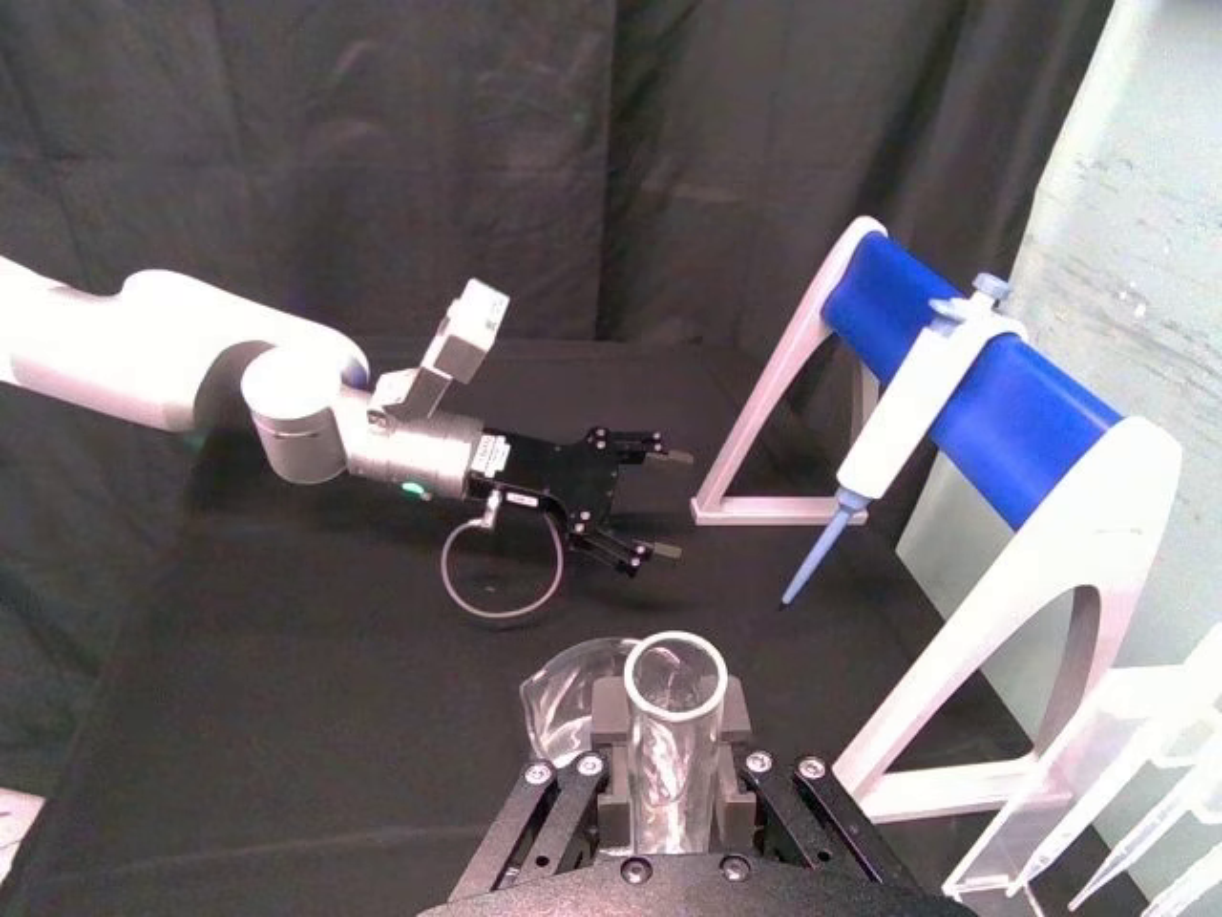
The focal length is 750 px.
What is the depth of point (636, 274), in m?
0.919
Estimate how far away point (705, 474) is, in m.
0.731
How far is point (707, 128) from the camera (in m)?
0.820
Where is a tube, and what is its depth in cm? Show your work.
Location: (663, 759)
Opposite edges: (629, 742), (716, 742)
Apparent size = 716 - 629 = 87 px
Physical size ≈ 1.9 cm
Distance = focal length · physical size / apparent size = 750 · 1.9 / 87 = 16.4 cm
